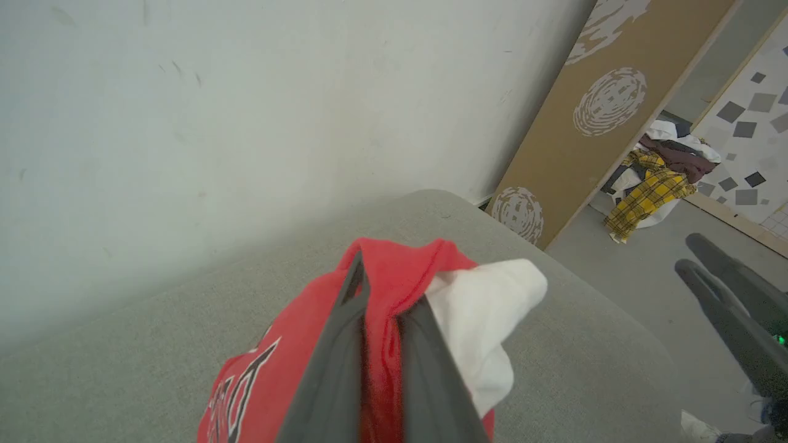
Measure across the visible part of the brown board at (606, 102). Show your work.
Real span: about 22.1 cm
Opposite edges: (559, 72), (643, 127)
Span in pixels = sqrt((643 - 559)^2 + (127 - 72)^2) = 100 px
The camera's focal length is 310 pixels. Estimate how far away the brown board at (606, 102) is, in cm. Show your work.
Distance from the camera = focal length * real span / span in pixels = 310 * 22.1 / 100 = 68.5 cm
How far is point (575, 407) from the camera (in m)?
0.328
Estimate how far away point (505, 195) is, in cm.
105.0
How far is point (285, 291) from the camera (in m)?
0.361
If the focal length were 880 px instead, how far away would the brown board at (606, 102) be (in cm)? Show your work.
Distance from the camera = focal length * real span / span in pixels = 880 * 22.1 / 100 = 194.5 cm
